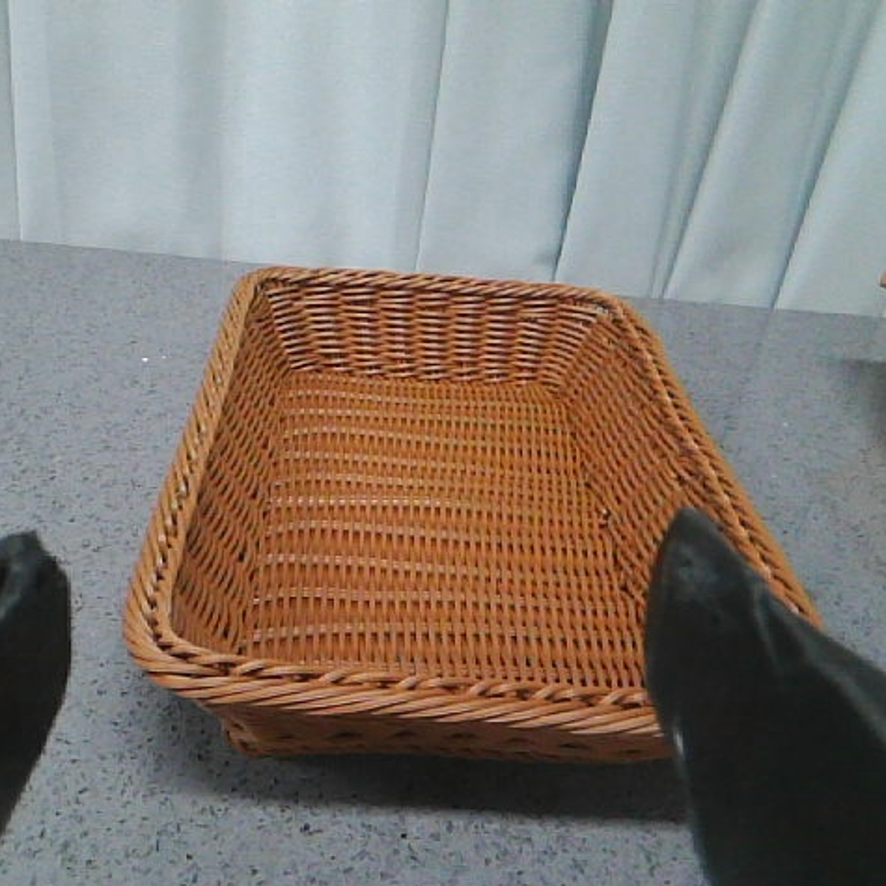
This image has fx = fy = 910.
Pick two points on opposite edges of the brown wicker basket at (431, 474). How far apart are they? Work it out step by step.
Actual size ≈ 24.0 cm
Edge pixels: (157, 508), (760, 521)
Apparent size = √((760 - 157)² + (521 - 508)²) = 603 px
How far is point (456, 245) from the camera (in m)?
0.73
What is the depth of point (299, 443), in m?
0.49
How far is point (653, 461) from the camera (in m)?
0.44
